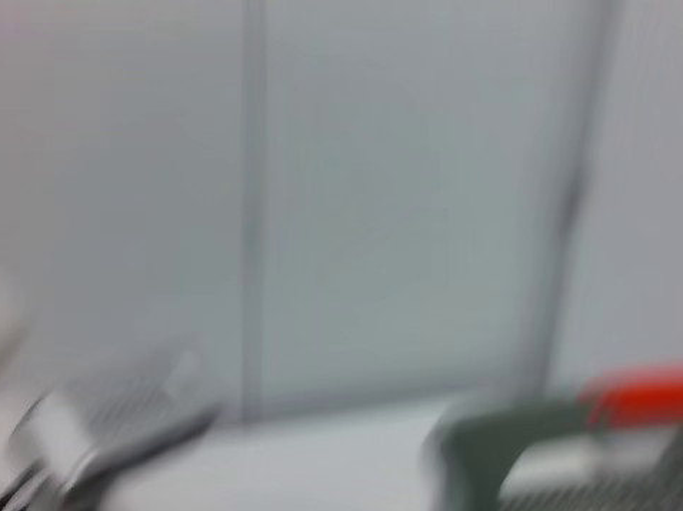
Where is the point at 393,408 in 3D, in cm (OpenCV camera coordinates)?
(5.0, 14.9, 83.6)

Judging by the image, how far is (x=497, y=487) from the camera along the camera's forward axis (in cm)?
52.7

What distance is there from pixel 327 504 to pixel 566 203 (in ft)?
1.191

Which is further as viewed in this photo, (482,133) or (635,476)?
(482,133)

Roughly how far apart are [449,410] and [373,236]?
0.605ft

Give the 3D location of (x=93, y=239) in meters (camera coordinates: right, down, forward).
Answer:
(-0.207, -0.014, 0.725)

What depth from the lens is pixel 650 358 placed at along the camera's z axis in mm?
771

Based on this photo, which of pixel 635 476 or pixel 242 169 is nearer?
pixel 635 476

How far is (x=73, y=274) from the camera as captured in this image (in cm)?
73.2

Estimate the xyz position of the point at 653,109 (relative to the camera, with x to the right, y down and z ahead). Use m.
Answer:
(0.260, -0.122, 0.730)

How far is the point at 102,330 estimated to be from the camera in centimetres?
76.0

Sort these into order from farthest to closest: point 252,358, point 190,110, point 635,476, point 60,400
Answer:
1. point 252,358
2. point 190,110
3. point 635,476
4. point 60,400

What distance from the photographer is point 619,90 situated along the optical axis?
2.497 feet

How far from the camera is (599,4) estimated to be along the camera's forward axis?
75.9 cm

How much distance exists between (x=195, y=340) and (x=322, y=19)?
30.6cm

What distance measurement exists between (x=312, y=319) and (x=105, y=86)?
284 mm

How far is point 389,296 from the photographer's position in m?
0.829

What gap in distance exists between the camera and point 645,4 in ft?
2.377

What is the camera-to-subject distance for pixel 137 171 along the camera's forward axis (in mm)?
713

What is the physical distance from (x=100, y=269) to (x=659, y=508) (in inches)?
18.53

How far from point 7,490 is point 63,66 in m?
0.350

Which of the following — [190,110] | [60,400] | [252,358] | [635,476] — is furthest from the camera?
[252,358]

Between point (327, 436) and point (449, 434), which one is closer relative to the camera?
point (449, 434)
